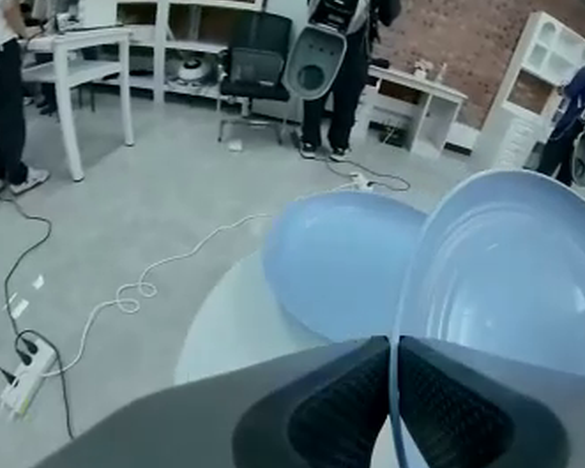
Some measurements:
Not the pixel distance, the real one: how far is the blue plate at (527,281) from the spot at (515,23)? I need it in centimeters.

The direct distance between the blue plate at (527,281) and the spot at (515,23) works out to 329.1 cm.

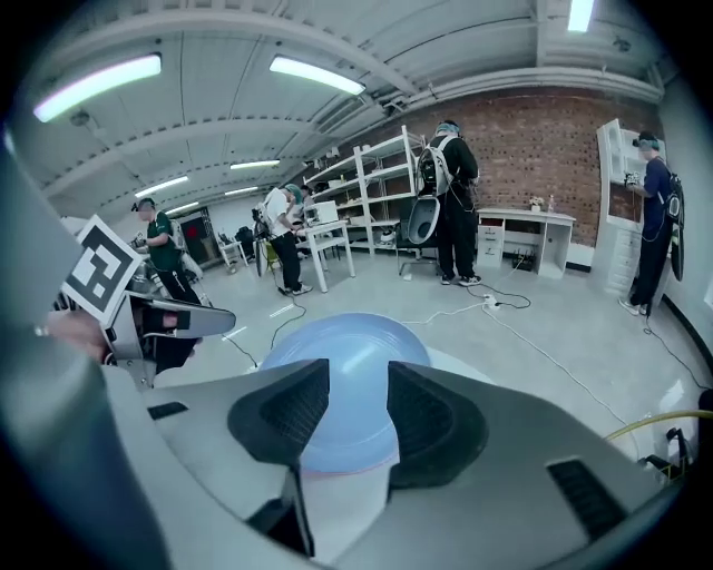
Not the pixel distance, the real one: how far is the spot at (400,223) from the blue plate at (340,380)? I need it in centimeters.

The direct distance between the spot at (400,223) and the blue plate at (340,380) works out to 194.7 cm.

